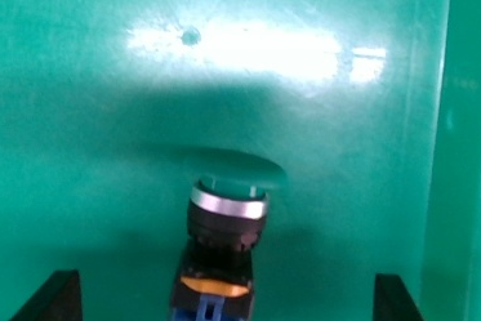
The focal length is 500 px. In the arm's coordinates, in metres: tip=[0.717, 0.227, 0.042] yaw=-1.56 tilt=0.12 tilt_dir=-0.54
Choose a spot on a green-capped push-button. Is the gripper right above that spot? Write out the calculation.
Green-capped push-button: pixel (221, 277)
Going straight down, the gripper lands at: (231, 273)
Gap right in the picture ≈ -0.004 m
Gap up in the picture ≈ -0.002 m
Picture right, in the arm's axes = (cos(yaw), sin(yaw)) = (cos(-1.56), sin(-1.56)) = (0.011, -1.000)
Picture up, in the arm's axes = (-sin(yaw), cos(yaw)) = (1.000, 0.011)
Move = gap right · picture right + gap up · picture up = -0.004 · (0.011, -1.000) + (-0.002) · (1.000, 0.011) = (-0.002, 0.004) m
Target = tip + move = (0.717, 0.227) + (-0.002, 0.004) = (0.715, 0.231) m
Length of the move = √((-0.002)² + 0.004²) = 0.004 m
Lined up (within 0.02 m)? 0.004 < 0.02, so yes
